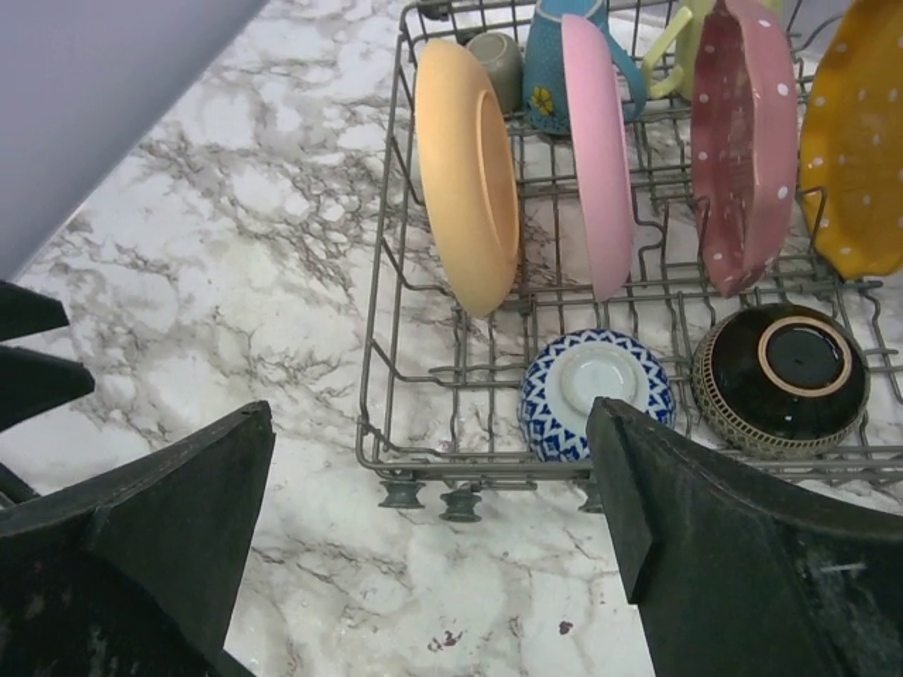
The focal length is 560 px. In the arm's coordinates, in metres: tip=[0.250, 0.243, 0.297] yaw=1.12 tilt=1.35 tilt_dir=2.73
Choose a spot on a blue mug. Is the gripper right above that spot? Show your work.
Blue mug: at (543, 59)
Spot straight below the gripper: (519, 547)
Offset right in the picture ≈ 0.053 m
Offset up in the picture ≈ 0.384 m
Picture right, in the arm's axes = (cos(yaw), sin(yaw)) = (cos(1.12), sin(1.12)) = (0.436, 0.900)
Picture up, in the arm's axes = (-sin(yaw), cos(yaw)) = (-0.900, 0.436)
Move = offset right × picture right + offset up × picture up = 0.053 × (0.436, 0.900) + 0.384 × (-0.900, 0.436) = (-0.322, 0.215) m
New position = tip + move = (0.250, 0.243) + (-0.322, 0.215) = (-0.072, 0.458) m
Distance to move = √((-0.322)² + 0.215²) = 0.387 m
Lined up (within 0.02 m)? 0.387 ≥ 0.02, so no
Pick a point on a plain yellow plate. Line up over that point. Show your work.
Plain yellow plate: at (462, 133)
Spot straight below the gripper: (519, 547)
Offset right in the picture ≈ -0.006 m
Offset up in the picture ≈ 0.213 m
Picture right, in the arm's axes = (cos(yaw), sin(yaw)) = (cos(1.12), sin(1.12)) = (0.436, 0.900)
Picture up, in the arm's axes = (-sin(yaw), cos(yaw)) = (-0.900, 0.436)
Move = offset right × picture right + offset up × picture up = -0.006 × (0.436, 0.900) + 0.213 × (-0.900, 0.436) = (-0.194, 0.087) m
New position = tip + move = (0.250, 0.243) + (-0.194, 0.087) = (0.056, 0.330) m
Distance to move = √((-0.194)² + 0.087²) = 0.213 m
Lined up before moving (within 0.02 m)? 0.213 ≥ 0.02, so no
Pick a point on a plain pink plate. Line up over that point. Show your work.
Plain pink plate: at (594, 98)
Spot straight below the gripper: (519, 547)
Offset right in the picture ≈ 0.071 m
Offset up in the picture ≈ 0.211 m
Picture right, in the arm's axes = (cos(yaw), sin(yaw)) = (cos(1.12), sin(1.12)) = (0.436, 0.900)
Picture up, in the arm's axes = (-sin(yaw), cos(yaw)) = (-0.900, 0.436)
Move = offset right × picture right + offset up × picture up = 0.071 × (0.436, 0.900) + 0.211 × (-0.900, 0.436) = (-0.159, 0.156) m
New position = tip + move = (0.250, 0.243) + (-0.159, 0.156) = (0.091, 0.399) m
Distance to move = √((-0.159)² + 0.156²) = 0.223 m
Lined up before moving (within 0.02 m)? 0.223 ≥ 0.02, so no
